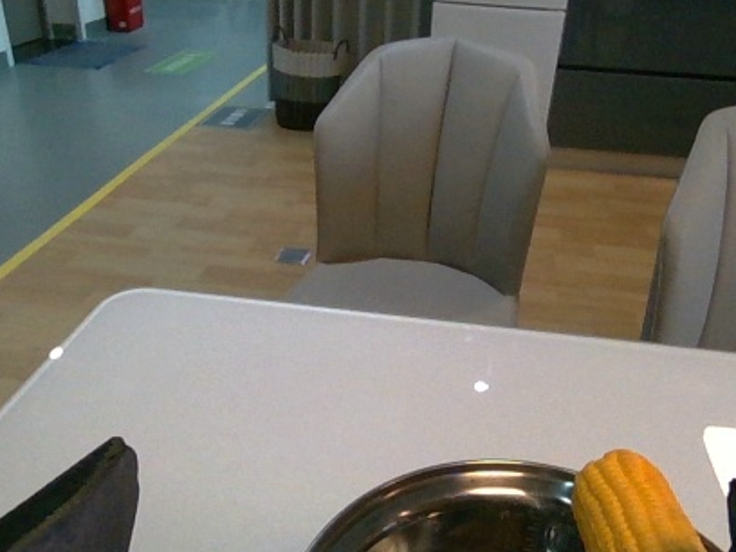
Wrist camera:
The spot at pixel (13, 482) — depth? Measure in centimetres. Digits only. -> 57.6
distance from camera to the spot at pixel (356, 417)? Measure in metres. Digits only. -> 0.666
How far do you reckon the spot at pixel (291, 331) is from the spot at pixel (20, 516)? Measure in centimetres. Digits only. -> 72.4
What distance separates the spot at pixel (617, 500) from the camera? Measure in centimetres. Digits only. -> 29.8
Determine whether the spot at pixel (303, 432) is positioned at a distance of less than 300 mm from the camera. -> no
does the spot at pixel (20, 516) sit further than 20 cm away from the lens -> no
